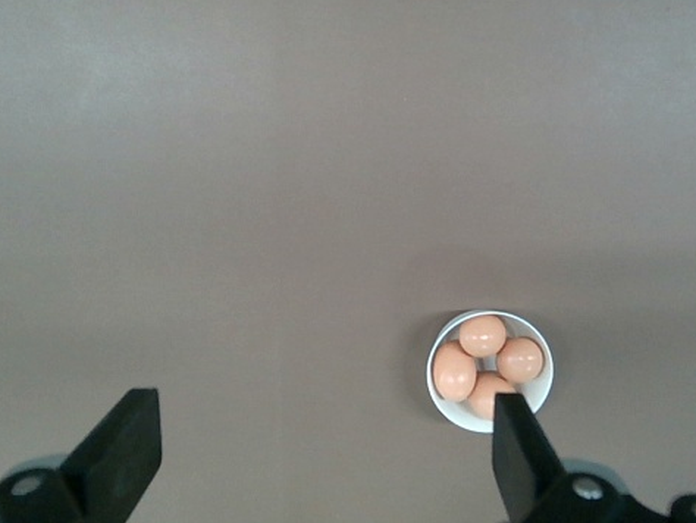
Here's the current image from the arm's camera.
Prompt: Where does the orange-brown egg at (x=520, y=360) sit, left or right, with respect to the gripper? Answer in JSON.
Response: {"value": "right"}

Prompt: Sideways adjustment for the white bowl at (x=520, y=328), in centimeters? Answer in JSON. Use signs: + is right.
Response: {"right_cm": 16.1}

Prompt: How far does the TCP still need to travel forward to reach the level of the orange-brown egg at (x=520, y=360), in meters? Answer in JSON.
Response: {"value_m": 0.351}

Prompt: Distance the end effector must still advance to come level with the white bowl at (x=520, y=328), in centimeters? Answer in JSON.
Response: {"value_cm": 37.4}

